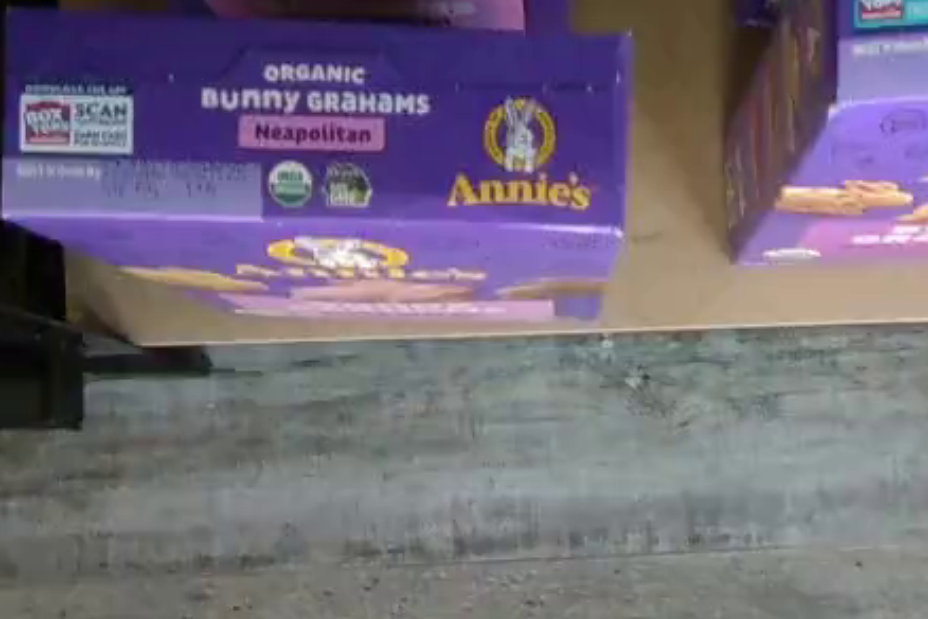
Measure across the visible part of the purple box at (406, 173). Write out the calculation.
Physical span ≈ 13.5 cm
Opposite edges: (6, 157), (626, 182)
Apparent span = √((626 − 6)² + (182 − 157)²) = 621 px
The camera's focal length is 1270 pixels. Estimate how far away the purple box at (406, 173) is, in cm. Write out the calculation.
Depth = focal length × physical span ÷ apparent span = 1270 × 13.5 ÷ 621 = 27.6 cm
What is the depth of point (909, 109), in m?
0.288
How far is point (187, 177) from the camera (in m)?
0.279
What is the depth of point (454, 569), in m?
0.544
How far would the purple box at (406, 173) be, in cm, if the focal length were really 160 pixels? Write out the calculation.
Depth = focal length × physical span ÷ apparent span = 160 × 13.5 ÷ 621 = 3.5 cm
